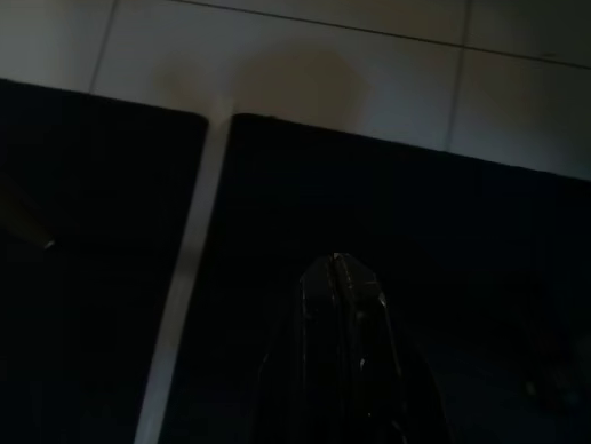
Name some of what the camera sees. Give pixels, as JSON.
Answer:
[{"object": "black mat", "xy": [49, 286]}]

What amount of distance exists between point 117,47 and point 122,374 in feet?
1.71

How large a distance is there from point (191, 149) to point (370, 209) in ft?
0.96

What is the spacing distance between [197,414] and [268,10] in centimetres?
64.3

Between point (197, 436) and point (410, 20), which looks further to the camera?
point (410, 20)

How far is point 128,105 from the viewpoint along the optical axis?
0.74 metres

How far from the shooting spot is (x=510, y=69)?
0.74 metres

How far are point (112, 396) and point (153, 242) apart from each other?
22.6cm

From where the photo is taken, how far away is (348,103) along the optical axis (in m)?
0.73

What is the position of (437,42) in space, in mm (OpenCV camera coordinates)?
(236, -297, 750)

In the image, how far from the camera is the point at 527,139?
0.72 m

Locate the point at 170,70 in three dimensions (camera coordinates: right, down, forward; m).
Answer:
(-0.202, -0.248, 0.748)

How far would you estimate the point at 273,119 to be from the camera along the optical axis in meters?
0.72

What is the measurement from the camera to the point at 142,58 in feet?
2.48

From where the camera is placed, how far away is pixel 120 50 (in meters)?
0.76

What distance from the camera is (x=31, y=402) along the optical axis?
0.66 meters
